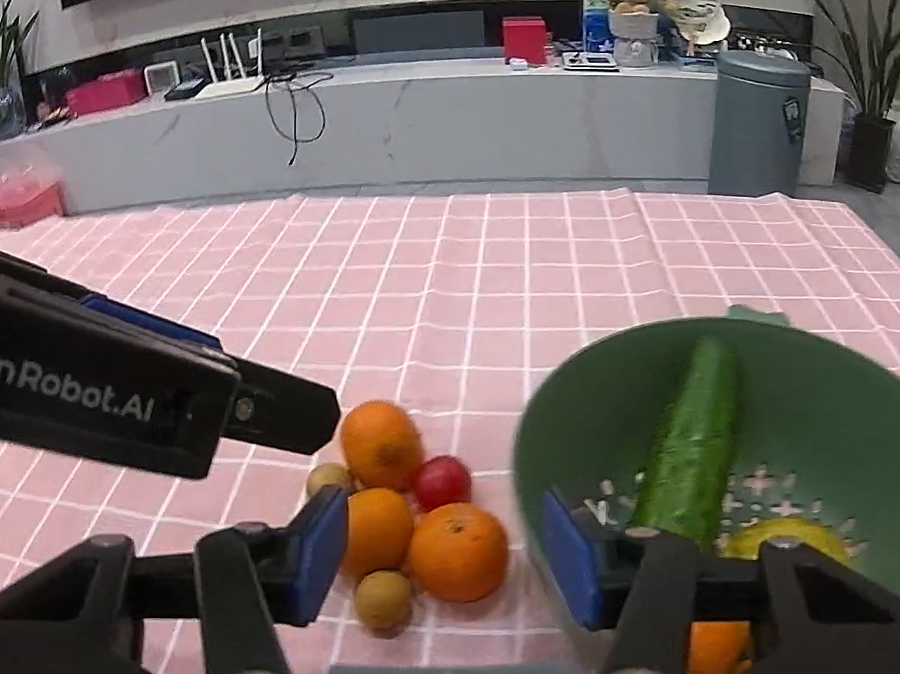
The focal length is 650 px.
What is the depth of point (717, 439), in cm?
25.9
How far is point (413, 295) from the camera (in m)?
0.498
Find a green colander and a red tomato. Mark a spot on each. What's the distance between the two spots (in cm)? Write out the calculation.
Green colander: pixel (894, 445), depth ≈ 24.8 cm
Red tomato: pixel (441, 481), depth ≈ 30.7 cm
Gap in the image plane ≈ 21.0 cm
Depth gap = 30.7 - 24.8 = 5.9 cm
Total distance = √(gap in the image plane² + depth gap²) = √(21.0² + 5.9²) = 21.8 cm
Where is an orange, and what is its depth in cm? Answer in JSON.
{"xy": [715, 646], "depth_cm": 18.6}
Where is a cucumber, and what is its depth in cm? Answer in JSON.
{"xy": [693, 455], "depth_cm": 25.5}
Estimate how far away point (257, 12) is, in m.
1.799
